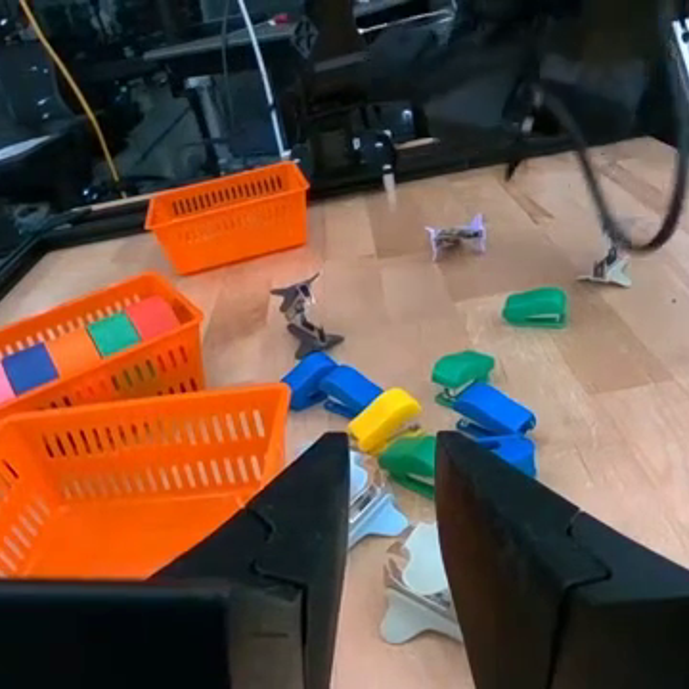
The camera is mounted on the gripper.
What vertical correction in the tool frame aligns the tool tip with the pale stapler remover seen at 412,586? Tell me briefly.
You'd move 0.092 meters down.
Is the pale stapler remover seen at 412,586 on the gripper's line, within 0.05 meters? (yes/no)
no
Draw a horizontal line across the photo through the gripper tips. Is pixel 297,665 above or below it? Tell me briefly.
Pixel 297,665 appears below the gripper tips in the photo.
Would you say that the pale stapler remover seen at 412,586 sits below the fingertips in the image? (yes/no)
Yes.
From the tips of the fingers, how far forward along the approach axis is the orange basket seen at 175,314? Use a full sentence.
Looking down the gripper's axis, the fingertips are behind the orange basket seen at 175,314 by 0.291 meters.
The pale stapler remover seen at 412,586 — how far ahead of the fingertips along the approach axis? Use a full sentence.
Ignoring sideways offset, the pale stapler remover seen at 412,586 is ahead of the fingertips along the tool axis by 0.074 meters.
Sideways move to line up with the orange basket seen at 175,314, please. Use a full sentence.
Seen from the wrist camera, the orange basket seen at 175,314 is offset from the fingertips by 0.113 meters to the left.
